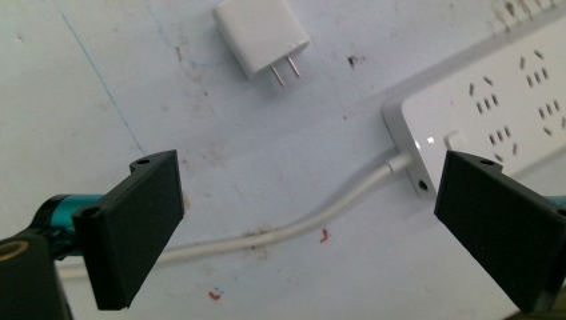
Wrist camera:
Seen from the camera, the surface at (19, 130) lies at a depth of 19.8 centimetres.
The picture puts the surface at (83, 282) at a depth of 21.1 centimetres.
The distance between the camera and the surface at (550, 94) comes out to 20.7 centimetres.
